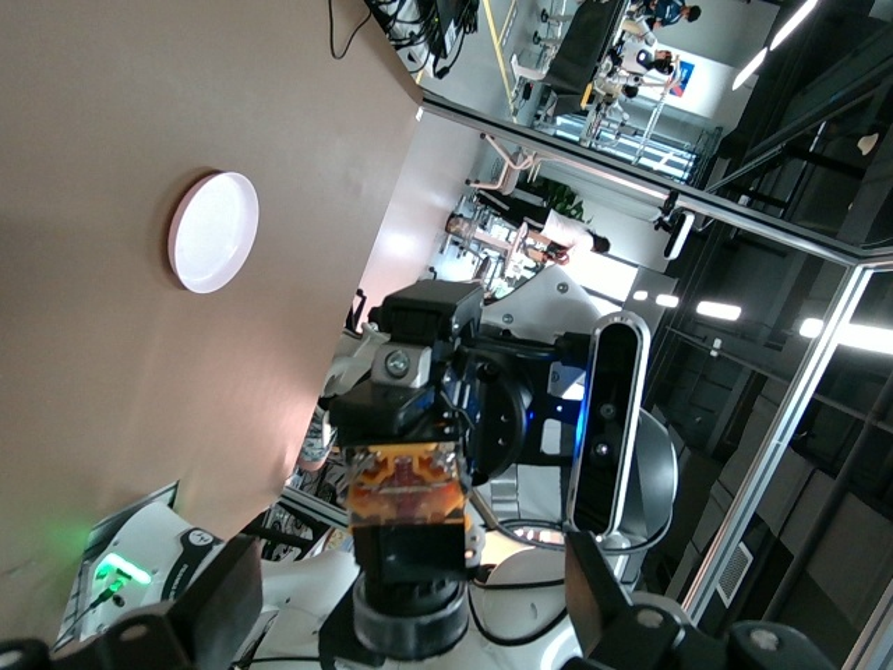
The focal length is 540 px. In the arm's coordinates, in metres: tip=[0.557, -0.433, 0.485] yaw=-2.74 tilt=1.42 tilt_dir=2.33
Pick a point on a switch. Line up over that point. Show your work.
Switch: pixel (405, 482)
Spot straight below the gripper: left of the picture
Gap right in the picture ≈ 0.017 m
Gap up in the picture ≈ -0.043 m
Picture right, in the arm's axes = (cos(yaw), sin(yaw)) = (cos(-2.74), sin(-2.74)) = (-0.920, -0.391)
Picture up, in the arm's axes = (-sin(yaw), cos(yaw)) = (0.391, -0.920)
Move = gap right · picture right + gap up · picture up = 0.017 · (-0.920, -0.391) + (-0.043) · (0.391, -0.920) = (-0.032, 0.033) m
Target = tip + move = (0.557, -0.433) + (-0.032, 0.033) = (0.525, -0.400) m
Distance to move = √((-0.032)² + 0.033²) = 0.046 m
Lined up before the move (within 0.02 m)? 0.046 ≥ 0.02, so no
